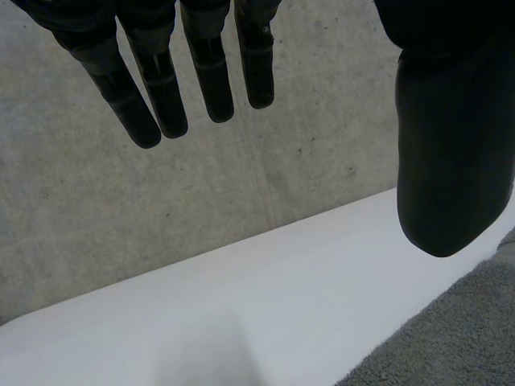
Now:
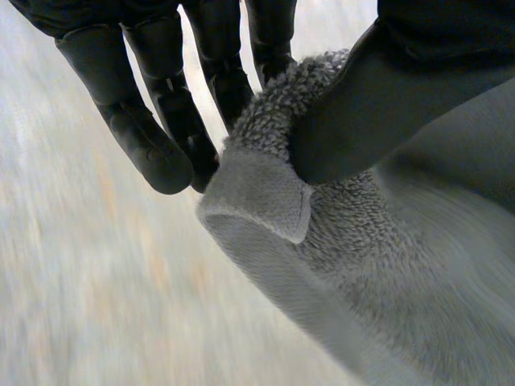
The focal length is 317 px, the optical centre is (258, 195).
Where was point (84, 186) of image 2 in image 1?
out of view
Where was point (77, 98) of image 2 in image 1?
out of view
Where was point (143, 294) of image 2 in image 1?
[41, 69]
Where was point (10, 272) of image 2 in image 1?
out of view
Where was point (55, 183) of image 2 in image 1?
out of view
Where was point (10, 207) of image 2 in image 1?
out of view
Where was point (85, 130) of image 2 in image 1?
out of view
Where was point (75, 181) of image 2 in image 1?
out of view
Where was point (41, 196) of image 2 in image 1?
out of view
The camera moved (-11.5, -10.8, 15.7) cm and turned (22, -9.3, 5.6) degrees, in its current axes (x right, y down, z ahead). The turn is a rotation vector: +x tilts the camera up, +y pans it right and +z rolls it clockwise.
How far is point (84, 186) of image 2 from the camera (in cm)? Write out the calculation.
In image 1: out of view, so can't triangulate
Depth by eye: about 50.3 cm
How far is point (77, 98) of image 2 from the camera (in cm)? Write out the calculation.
In image 1: out of view, so can't triangulate
Depth by eye: about 53.5 cm
